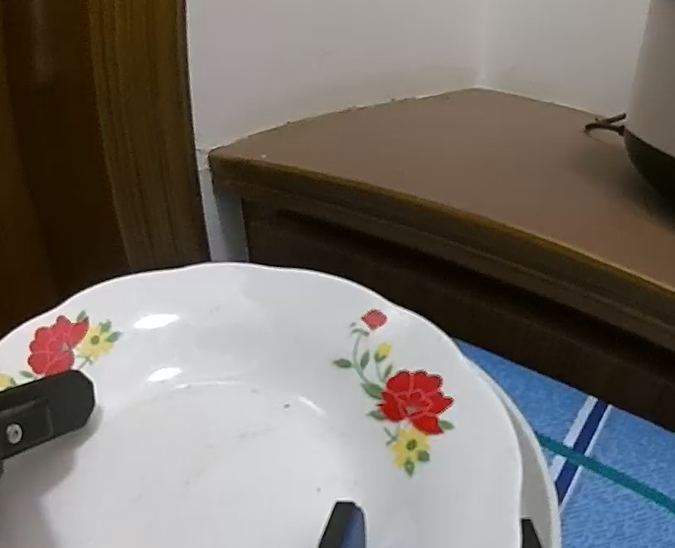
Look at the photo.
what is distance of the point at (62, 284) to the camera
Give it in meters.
About 0.471 meters
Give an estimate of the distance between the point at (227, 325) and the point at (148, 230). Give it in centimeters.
About 17.2 centimeters
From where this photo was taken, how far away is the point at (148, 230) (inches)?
About 12.8 inches
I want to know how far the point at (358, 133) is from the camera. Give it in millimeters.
About 371 millimeters
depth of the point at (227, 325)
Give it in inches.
About 7.3 inches
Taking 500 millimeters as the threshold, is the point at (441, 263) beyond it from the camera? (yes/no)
No
